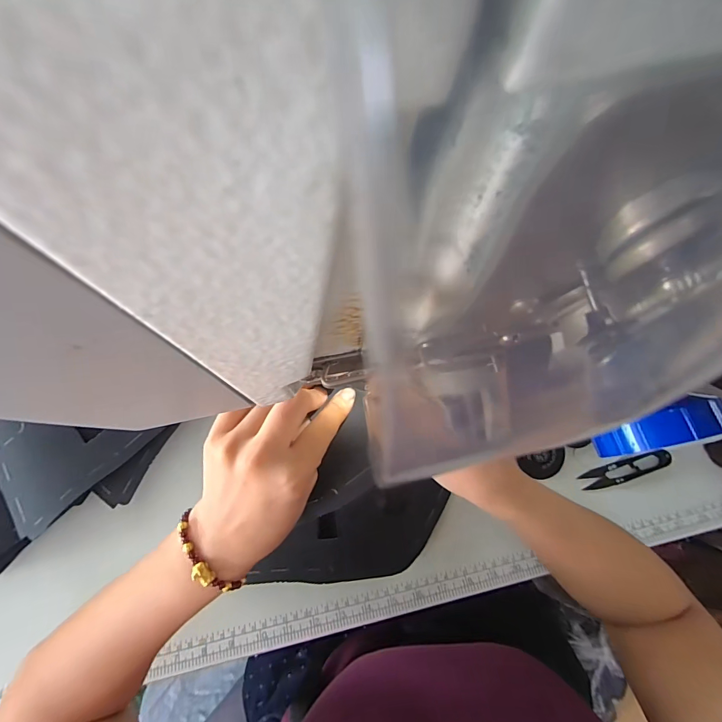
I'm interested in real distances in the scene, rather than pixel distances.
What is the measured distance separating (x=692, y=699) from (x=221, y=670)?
96.4 centimetres

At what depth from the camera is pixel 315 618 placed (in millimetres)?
370

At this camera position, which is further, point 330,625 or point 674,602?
point 330,625

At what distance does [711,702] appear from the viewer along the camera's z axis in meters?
0.225

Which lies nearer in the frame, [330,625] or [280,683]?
[330,625]

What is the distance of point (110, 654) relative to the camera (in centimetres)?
23.0

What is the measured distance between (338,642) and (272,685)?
0.345 ft

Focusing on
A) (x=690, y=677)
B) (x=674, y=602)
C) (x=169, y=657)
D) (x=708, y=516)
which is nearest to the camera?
(x=690, y=677)

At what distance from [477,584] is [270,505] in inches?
11.14

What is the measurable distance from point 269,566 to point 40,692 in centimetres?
17.0

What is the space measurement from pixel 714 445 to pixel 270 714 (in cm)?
57.7

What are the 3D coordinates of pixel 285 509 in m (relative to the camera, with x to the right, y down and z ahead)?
(-0.041, 0.080, 0.208)

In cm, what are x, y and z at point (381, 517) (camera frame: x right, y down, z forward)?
(2.0, 15.6, 38.3)

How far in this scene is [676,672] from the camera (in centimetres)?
24.4

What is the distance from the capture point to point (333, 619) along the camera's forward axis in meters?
0.370

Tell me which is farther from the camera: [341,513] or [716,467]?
[716,467]

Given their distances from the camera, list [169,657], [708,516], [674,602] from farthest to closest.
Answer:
[708,516]
[169,657]
[674,602]

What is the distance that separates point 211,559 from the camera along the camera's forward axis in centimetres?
21.7

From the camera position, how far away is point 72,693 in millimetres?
227

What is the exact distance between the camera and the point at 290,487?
0.198 meters

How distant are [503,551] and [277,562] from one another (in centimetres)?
22.5

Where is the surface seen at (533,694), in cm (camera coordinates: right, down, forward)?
(11.6, 22.4, 25.9)

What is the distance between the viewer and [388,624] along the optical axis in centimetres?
44.3
